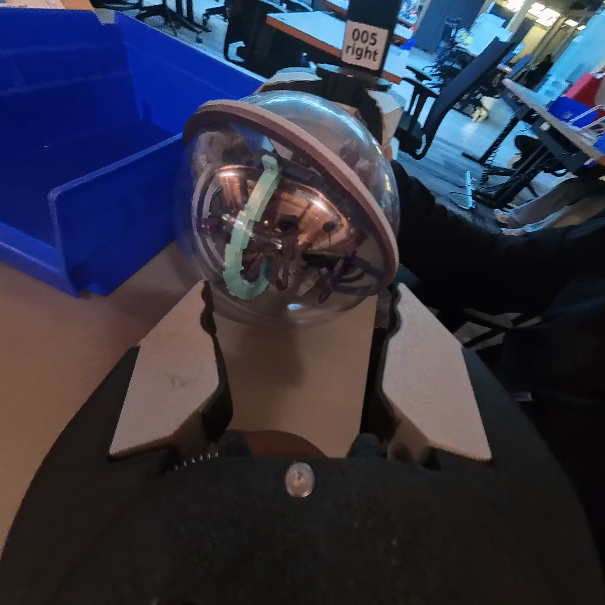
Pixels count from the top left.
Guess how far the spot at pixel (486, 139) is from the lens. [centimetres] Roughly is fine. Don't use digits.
four hundred twenty-five centimetres
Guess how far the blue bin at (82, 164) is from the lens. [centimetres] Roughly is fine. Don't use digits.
twenty-eight centimetres
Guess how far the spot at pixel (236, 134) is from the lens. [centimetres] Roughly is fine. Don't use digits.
eleven centimetres
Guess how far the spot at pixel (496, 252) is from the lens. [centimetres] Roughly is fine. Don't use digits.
thirty-five centimetres
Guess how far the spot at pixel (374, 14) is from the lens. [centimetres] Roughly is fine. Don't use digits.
twenty-two centimetres
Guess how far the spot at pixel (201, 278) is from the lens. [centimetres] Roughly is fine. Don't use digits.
fifteen centimetres
